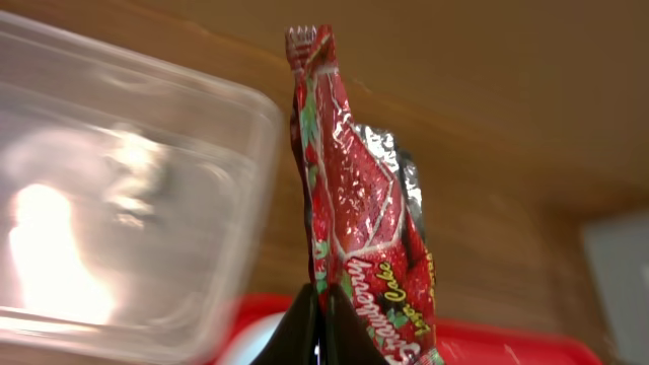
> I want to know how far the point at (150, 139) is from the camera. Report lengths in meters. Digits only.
0.31
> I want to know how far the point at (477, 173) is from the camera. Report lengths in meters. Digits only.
0.43
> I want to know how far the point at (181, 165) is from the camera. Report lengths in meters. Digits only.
0.31
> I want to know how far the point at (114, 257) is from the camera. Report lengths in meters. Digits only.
0.26
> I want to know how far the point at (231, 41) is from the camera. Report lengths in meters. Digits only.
0.41
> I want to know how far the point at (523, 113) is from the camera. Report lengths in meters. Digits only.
0.44
